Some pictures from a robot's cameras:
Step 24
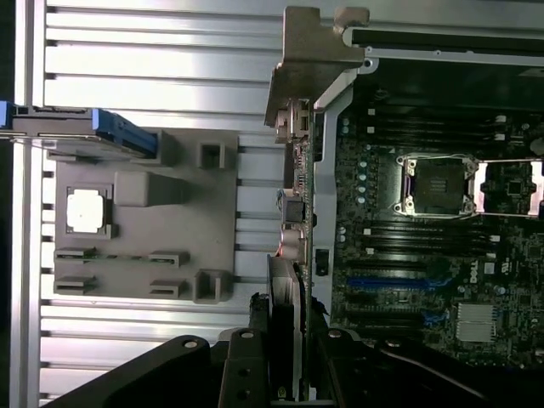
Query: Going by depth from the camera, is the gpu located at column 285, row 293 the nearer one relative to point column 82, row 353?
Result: yes
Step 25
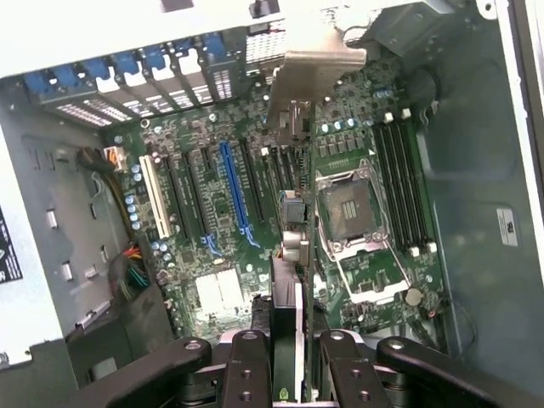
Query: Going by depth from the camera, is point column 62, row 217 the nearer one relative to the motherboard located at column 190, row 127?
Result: yes
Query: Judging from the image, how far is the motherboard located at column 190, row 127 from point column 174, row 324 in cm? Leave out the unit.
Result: 21.2
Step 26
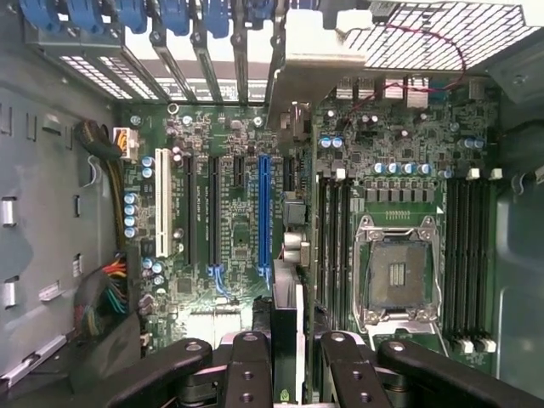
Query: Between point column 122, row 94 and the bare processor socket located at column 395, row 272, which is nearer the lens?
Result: point column 122, row 94
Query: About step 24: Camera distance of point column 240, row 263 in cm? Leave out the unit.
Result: 41.2
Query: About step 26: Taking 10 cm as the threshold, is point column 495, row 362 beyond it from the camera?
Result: yes
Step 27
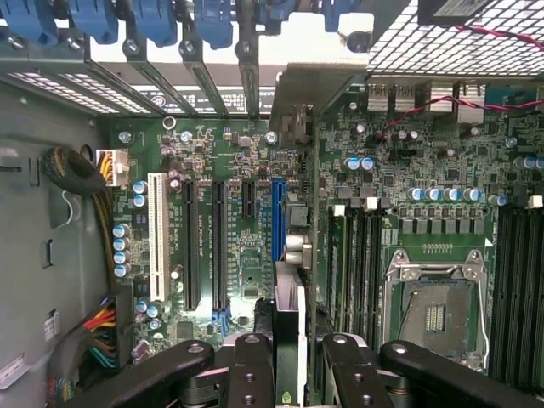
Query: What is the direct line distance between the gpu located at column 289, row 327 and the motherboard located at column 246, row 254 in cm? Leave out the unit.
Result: 12.2
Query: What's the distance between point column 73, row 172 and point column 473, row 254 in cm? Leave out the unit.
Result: 26.5
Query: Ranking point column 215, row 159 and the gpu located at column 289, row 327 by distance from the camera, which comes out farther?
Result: point column 215, row 159
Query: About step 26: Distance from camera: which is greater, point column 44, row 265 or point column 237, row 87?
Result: point column 237, row 87
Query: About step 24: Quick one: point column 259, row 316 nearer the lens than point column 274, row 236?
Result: yes
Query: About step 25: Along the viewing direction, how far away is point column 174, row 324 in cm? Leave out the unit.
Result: 36.3
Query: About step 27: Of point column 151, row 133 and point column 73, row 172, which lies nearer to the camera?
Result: point column 73, row 172
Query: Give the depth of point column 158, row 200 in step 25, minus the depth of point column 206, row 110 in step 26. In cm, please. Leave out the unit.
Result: 6.3
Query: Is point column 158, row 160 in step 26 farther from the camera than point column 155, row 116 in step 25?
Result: no
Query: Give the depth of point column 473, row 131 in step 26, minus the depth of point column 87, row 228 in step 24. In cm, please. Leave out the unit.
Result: -9.7
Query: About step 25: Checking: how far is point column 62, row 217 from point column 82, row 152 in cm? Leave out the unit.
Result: 6.8
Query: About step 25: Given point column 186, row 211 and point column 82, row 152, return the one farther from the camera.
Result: point column 186, row 211
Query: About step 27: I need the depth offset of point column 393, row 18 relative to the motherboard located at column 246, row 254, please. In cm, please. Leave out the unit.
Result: -11.0
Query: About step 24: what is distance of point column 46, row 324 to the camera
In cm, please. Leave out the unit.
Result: 41.6
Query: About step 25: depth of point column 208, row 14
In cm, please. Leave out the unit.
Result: 20.1
